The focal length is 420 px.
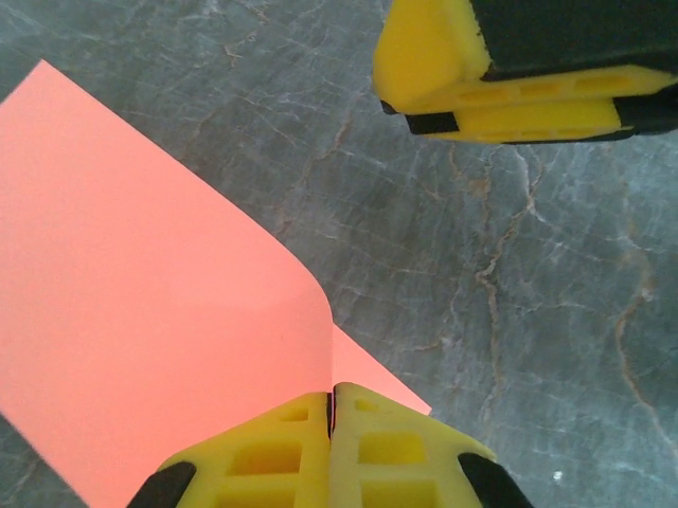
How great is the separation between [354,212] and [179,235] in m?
0.074

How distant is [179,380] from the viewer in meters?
0.145

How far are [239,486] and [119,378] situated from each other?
0.105 meters

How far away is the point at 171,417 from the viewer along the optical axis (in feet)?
0.461

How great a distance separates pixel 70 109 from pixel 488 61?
0.177m

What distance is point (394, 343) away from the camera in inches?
6.52

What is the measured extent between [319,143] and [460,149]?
2.78 inches

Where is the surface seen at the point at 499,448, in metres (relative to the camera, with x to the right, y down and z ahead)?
(0.063, 0.074, 0.158)

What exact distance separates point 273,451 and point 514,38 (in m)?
0.084

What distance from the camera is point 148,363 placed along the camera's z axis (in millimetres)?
146

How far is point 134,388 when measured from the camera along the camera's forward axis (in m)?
0.142

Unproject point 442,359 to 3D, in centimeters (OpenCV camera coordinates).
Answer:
(4.3, 4.2, 16.7)

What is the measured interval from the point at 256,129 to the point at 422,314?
0.111 meters

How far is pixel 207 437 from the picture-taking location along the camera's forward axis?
0.461 feet

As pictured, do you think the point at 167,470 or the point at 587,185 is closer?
the point at 167,470

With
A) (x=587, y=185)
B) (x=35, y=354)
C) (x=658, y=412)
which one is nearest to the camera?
(x=35, y=354)

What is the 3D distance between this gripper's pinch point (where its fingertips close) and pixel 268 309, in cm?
7.3

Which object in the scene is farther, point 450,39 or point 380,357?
point 380,357

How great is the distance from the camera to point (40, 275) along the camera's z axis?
5.97 inches

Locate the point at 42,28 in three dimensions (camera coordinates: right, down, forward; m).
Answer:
(-0.134, -0.105, 0.190)

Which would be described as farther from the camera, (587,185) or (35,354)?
(587,185)

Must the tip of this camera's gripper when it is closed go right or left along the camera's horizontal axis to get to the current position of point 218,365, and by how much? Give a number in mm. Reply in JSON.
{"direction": "left", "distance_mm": 42}

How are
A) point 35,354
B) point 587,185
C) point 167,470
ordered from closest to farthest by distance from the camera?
1. point 167,470
2. point 35,354
3. point 587,185

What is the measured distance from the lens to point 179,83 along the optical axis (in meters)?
0.192

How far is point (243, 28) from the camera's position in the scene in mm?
211

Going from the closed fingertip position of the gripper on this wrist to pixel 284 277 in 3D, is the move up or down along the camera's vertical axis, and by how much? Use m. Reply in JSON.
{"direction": "up", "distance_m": 0.026}

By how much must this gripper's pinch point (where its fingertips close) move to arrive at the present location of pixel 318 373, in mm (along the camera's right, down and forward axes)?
(-7, 9, 62)
